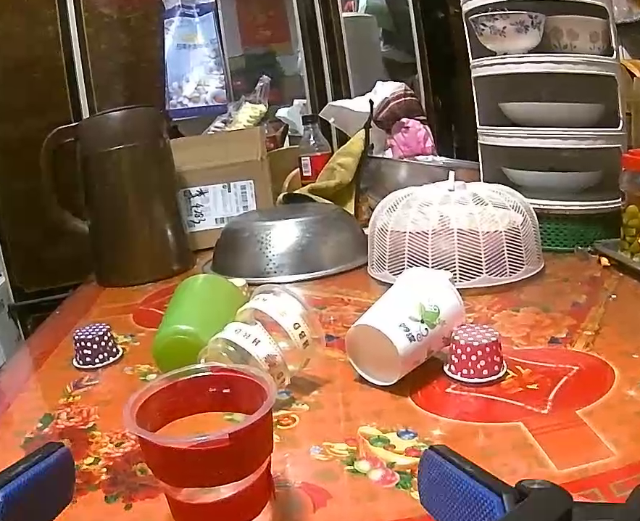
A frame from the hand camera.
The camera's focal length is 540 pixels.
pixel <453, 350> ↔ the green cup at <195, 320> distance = 19.6 centimeters
